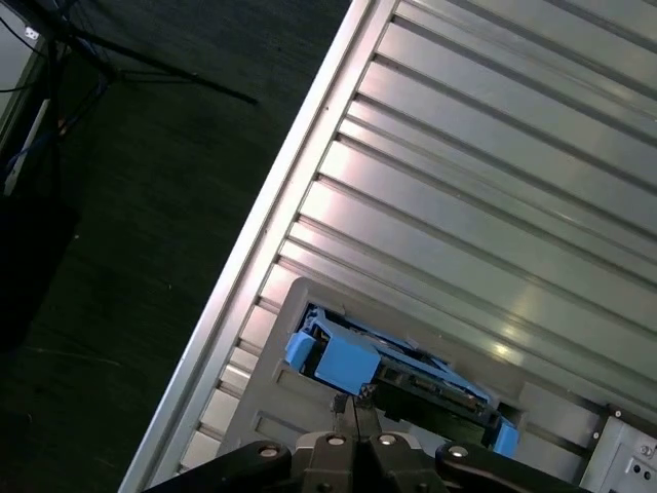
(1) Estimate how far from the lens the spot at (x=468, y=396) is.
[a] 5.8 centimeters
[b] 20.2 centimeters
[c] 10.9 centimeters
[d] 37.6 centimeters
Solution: b
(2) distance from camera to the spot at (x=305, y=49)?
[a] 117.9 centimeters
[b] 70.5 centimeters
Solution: a
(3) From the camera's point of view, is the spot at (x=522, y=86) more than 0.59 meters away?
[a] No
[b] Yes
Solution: a
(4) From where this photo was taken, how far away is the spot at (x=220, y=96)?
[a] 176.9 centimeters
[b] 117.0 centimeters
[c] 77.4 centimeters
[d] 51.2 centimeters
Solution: b
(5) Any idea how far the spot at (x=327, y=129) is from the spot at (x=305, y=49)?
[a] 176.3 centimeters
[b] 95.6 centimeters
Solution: b
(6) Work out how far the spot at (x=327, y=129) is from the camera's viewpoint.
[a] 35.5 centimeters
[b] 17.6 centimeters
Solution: a
